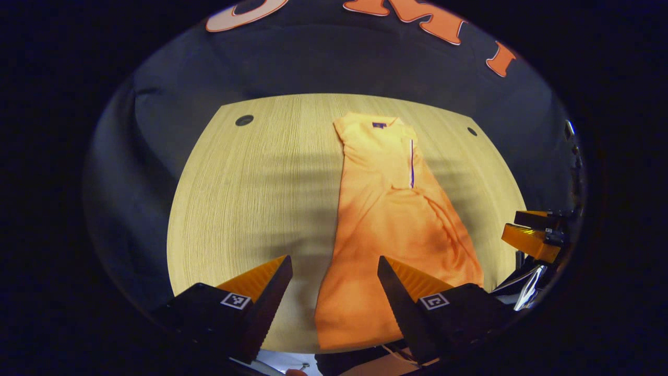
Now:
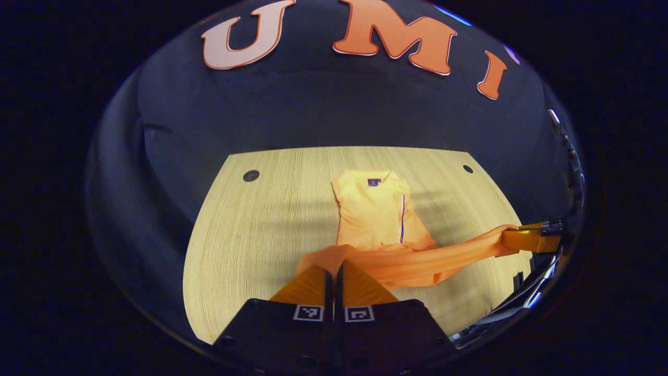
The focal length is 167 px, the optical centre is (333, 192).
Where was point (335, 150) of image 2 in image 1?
[337, 96]
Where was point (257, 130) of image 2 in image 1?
[253, 75]
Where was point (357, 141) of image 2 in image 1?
[361, 88]
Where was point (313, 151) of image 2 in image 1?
[313, 96]
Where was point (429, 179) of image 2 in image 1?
[435, 133]
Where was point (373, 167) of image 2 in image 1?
[378, 114]
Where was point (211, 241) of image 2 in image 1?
[196, 193]
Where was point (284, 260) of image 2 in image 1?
[282, 205]
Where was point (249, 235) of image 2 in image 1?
[240, 180]
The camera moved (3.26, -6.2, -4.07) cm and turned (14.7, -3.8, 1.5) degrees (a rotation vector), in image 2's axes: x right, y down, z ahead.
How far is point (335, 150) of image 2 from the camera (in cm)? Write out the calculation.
Same point in image 1: (337, 96)
Lens distortion: too large to triangulate
Estimated depth ≈ 61.6 cm
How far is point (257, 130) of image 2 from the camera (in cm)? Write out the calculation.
Same point in image 1: (253, 75)
Lens distortion: too large to triangulate
Estimated depth ≈ 49.5 cm
